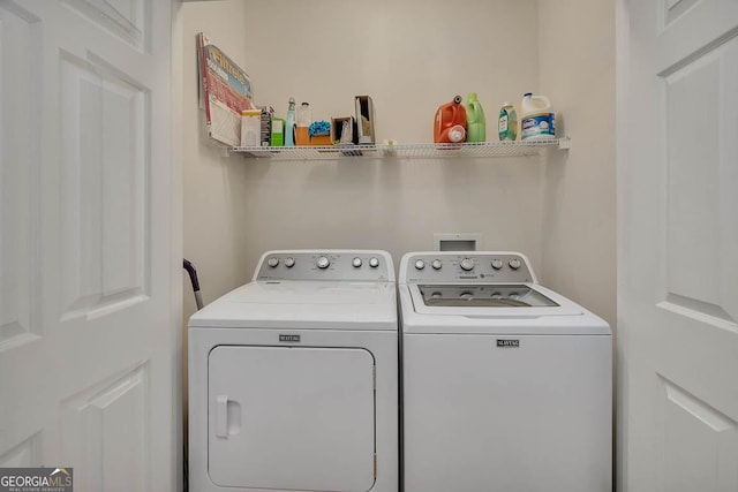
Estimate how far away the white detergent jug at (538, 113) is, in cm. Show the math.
Opposite edges: (531, 92), (531, 139)
Actual size ≈ 25.5 cm
Size in the image = 139 - 92 = 47 px
Focal length ≈ 340 px
Distance from the camera = focal length × actual size / size in the image = 340 × 25.5 / 47 = 184.5 cm
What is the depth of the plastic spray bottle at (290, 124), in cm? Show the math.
Opposite edges: (291, 97), (289, 146)
Actual size ≈ 29.9 cm
Size in the image = √((291 - 289)² + (146 - 97)²) = 49 px
Distance from the camera = focal length × actual size / size in the image = 340 × 29.9 / 49 = 207.5 cm
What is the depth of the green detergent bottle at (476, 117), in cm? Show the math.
Opposite edges: (474, 92), (476, 143)
Actual size ≈ 29.3 cm
Size in the image = √((476 - 474)² + (143 - 92)²) = 51 px
Distance from the camera = focal length × actual size / size in the image = 340 × 29.3 / 51 = 195.3 cm
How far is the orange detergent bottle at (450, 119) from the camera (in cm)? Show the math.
Opposite edges: (456, 95), (456, 143)
Actual size ≈ 27.7 cm
Size in the image = 143 - 95 = 48 px
Distance from the camera = focal length × actual size / size in the image = 340 × 27.7 / 48 = 196.2 cm
